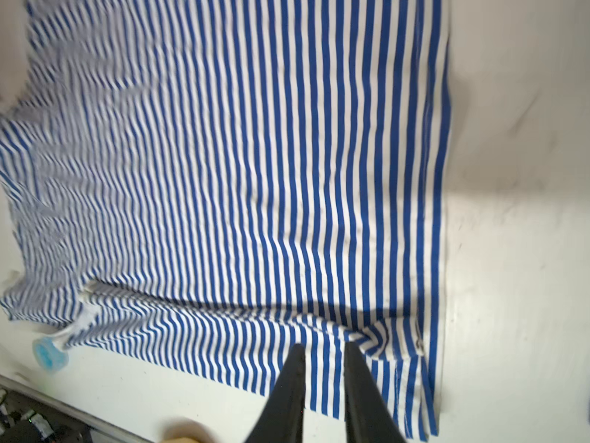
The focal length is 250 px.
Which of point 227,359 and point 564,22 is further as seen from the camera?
point 227,359

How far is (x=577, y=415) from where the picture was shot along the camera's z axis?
0.135m

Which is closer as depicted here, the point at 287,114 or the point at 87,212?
the point at 287,114

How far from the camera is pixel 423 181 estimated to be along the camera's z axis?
142mm

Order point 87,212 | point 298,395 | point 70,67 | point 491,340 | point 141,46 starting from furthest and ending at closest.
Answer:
point 87,212
point 70,67
point 141,46
point 491,340
point 298,395

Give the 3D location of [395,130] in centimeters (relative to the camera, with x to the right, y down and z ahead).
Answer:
(6.1, -5.1, 14.3)

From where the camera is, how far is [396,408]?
0.184 m

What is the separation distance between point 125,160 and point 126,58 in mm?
77

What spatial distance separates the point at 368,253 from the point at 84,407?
45.9 centimetres

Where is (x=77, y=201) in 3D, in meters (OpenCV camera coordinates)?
(-0.217, -0.019, 0.275)

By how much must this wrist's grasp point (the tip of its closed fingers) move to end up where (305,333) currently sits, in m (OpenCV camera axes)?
(0.001, 0.036, 0.105)

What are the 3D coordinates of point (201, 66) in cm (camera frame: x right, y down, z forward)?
(-6.7, -10.6, 18.5)

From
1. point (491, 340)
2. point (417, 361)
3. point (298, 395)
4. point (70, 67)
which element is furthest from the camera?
point (70, 67)

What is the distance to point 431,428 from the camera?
17.6cm

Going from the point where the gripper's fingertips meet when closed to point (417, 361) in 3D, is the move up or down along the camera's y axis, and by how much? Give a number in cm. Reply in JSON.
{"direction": "down", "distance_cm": 4.5}

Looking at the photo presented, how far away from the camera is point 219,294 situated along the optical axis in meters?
0.231

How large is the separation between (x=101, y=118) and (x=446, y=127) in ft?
0.912

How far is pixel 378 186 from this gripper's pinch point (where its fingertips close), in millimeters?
102

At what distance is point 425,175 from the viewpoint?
141 millimetres

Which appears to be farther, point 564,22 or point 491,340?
point 491,340

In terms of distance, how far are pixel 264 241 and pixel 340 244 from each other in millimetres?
61

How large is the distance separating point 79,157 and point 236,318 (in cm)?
20.9

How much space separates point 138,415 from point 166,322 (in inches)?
6.27

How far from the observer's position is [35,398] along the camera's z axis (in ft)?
1.421

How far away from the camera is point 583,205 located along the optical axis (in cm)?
11.3

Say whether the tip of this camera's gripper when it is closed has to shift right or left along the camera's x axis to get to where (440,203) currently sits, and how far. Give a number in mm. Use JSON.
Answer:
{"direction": "right", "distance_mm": 79}

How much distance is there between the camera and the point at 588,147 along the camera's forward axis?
0.354 feet
